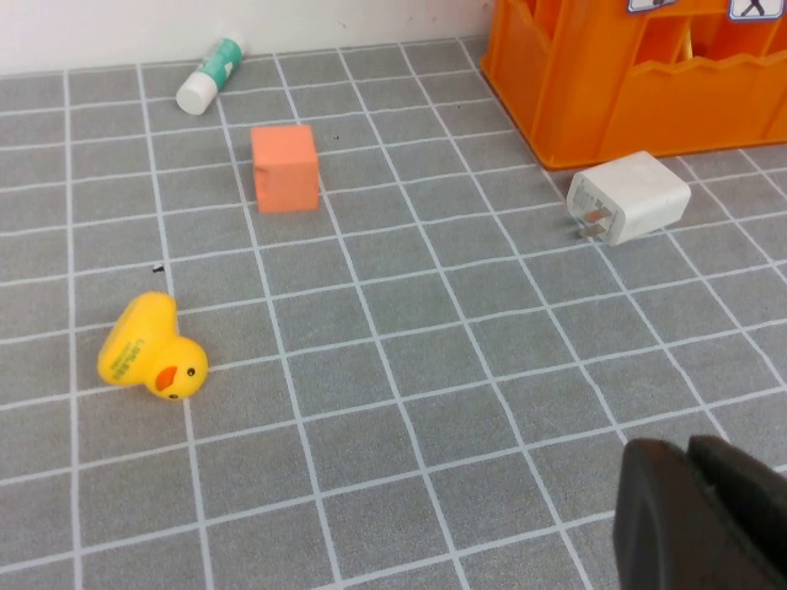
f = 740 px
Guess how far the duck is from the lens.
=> 32.9 centimeters
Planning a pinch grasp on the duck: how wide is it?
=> 4.4 centimeters
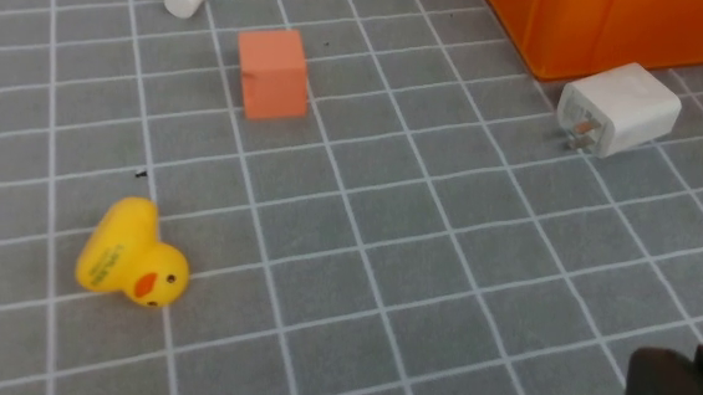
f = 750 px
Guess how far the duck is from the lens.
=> 32.9 centimeters
